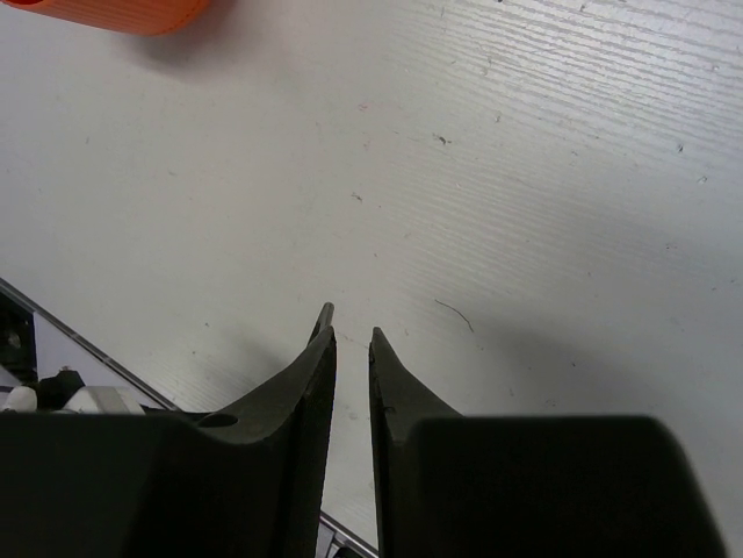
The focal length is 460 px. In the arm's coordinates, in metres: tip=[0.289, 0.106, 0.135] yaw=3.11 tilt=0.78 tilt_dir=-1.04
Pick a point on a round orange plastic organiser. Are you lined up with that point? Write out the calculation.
Round orange plastic organiser: pixel (128, 16)
Going straight down, the gripper lands at: (464, 266)
Offset right in the picture ≈ -0.181 m
Offset up in the picture ≈ 0.136 m
Picture right, in the arm's axes = (cos(yaw), sin(yaw)) = (cos(3.11), sin(3.11)) = (-1.000, 0.032)
Picture up, in the arm's axes = (-sin(yaw), cos(yaw)) = (-0.032, -1.000)
Move = offset right * picture right + offset up * picture up = -0.181 * (-1.000, 0.032) + 0.136 * (-0.032, -1.000) = (0.177, -0.142) m
Target = tip + move = (0.289, 0.106) + (0.177, -0.142) = (0.466, -0.036) m
Distance to move = sqrt(0.177^2 + (-0.142)^2) = 0.227 m
Lined up (within 0.02 m)? 0.227 >= 0.02, so no
